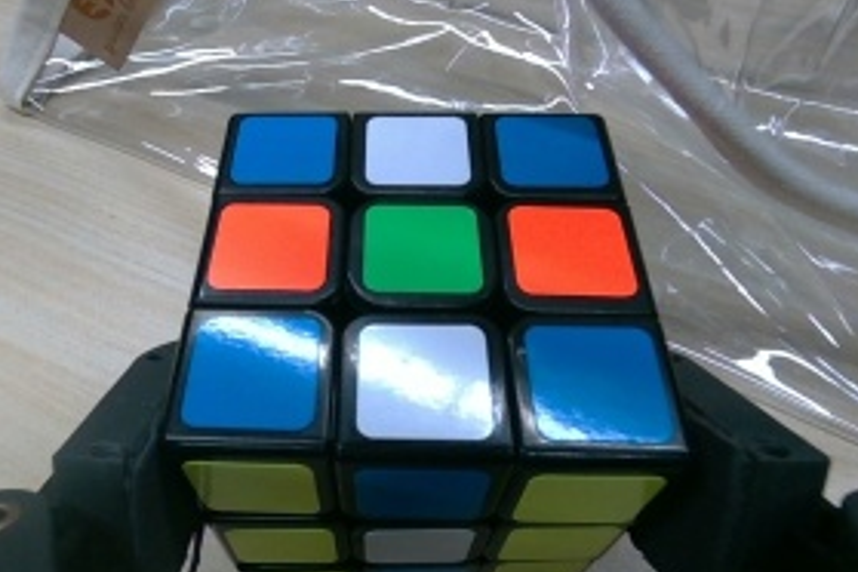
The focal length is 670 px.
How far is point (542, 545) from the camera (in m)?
0.084
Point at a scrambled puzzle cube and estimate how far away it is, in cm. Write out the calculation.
Location: (425, 438)
Edge pixels: (179, 358), (665, 358)
Apparent span = 665 - 179 = 486 px
Real span ~ 5.2 cm
Depth = focal length * real span / apparent span = 670 * 5.2 / 486 = 7.2 cm
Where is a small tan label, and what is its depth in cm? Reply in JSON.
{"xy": [103, 32], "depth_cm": 18.0}
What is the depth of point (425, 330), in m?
0.073
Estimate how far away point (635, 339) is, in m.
0.072
